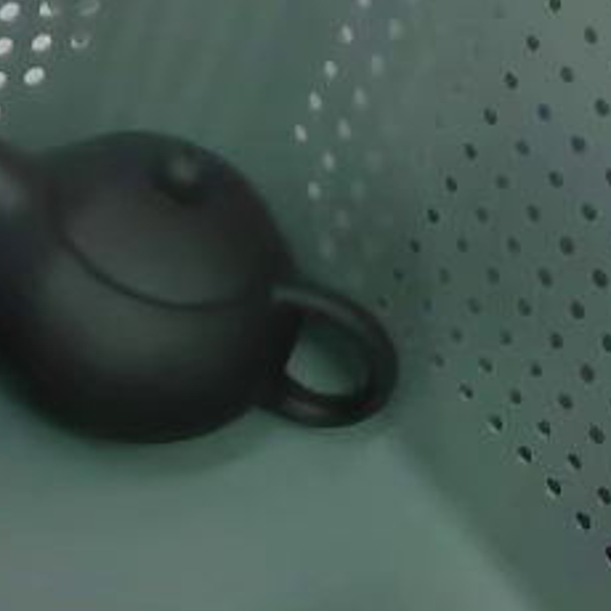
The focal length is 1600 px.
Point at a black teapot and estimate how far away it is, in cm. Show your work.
Position in the image: (142, 320)
Edge pixels: (176, 139), (176, 439)
Apparent span = 439 - 139 = 300 px
Real span: about 7.1 cm
Depth = focal length * real span / apparent span = 1600 * 7.1 / 300 = 37.9 cm
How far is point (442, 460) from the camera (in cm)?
39.6
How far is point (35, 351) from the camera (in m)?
0.369
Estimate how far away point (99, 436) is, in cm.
38.0
